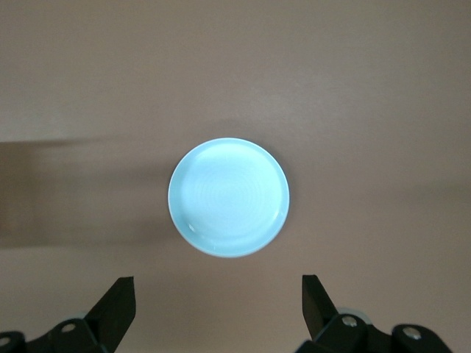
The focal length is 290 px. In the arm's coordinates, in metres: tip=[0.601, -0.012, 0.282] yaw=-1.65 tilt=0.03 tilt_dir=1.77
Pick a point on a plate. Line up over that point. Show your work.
Plate: at (229, 198)
Spot straight below the gripper: (233, 193)
Offset right in the picture ≈ -0.007 m
Offset up in the picture ≈ -0.008 m
Picture right, in the arm's axes = (cos(yaw), sin(yaw)) = (cos(-1.65), sin(-1.65)) = (-0.079, -0.997)
Picture up, in the arm's axes = (-sin(yaw), cos(yaw)) = (0.997, -0.079)
Move = offset right × picture right + offset up × picture up = -0.007 × (-0.079, -0.997) + (-0.008) × (0.997, -0.079) = (-0.007, 0.008) m
Target = tip + move = (0.601, -0.012) + (-0.007, 0.008) = (0.594, -0.004) m
Length of the move = √((-0.007)² + 0.008²) = 0.011 m
Lined up to begin with (within 0.02 m)? 0.011 < 0.02, so yes
